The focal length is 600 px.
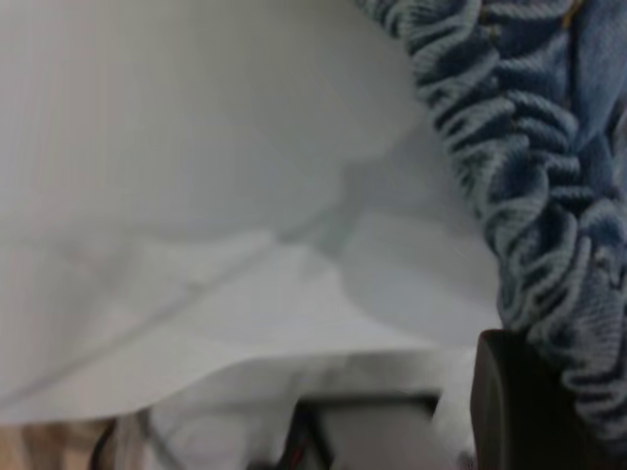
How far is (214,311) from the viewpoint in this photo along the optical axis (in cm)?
23.1

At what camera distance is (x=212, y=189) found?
0.683 ft

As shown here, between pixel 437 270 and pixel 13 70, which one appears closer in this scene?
pixel 13 70

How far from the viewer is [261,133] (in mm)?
205

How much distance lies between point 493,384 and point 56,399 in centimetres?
17.7

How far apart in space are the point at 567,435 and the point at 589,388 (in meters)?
0.020

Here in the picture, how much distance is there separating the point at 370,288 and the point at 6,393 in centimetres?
14.2

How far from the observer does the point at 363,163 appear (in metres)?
0.223

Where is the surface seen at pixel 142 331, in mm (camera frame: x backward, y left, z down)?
(-225, 66, 33)

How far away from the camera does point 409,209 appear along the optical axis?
0.240m

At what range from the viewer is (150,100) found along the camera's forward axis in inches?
7.40

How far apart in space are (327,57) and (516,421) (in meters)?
0.143

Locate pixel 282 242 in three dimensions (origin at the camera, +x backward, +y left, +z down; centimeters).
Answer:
(-22.7, 1.4, 0.0)

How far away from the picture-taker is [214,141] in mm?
201

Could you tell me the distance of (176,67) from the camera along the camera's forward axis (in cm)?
18.6

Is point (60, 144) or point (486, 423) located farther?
point (60, 144)

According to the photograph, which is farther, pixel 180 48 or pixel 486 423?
pixel 180 48

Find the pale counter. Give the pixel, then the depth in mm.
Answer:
[196,147], 200 mm
